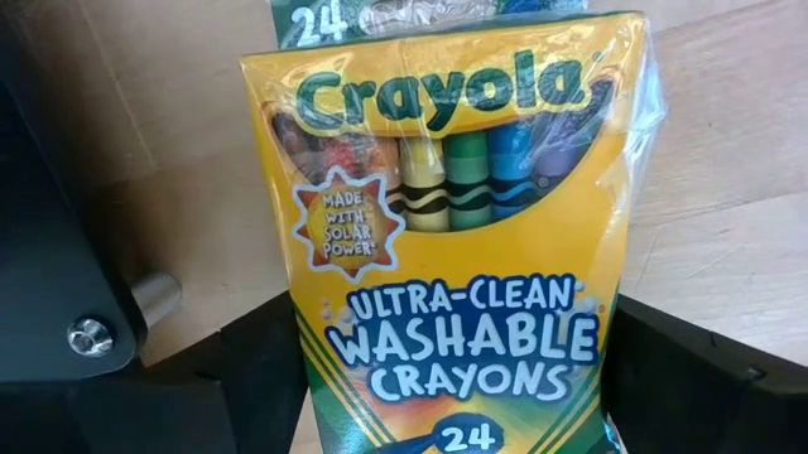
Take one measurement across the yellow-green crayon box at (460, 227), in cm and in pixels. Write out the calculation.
Physical span ≈ 6.5 cm
Edges: (279, 227), (628, 227)
Apparent span = 628 - 279 = 349 px
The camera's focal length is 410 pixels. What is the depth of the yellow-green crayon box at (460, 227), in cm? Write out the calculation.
Depth = focal length × physical span / apparent span = 410 × 6.5 / 349 = 7.6 cm
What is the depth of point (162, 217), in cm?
10.7
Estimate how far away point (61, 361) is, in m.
0.09
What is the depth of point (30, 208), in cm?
7.8
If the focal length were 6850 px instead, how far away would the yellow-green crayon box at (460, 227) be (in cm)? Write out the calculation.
Depth = focal length × physical span / apparent span = 6850 × 6.5 / 349 = 127.6 cm
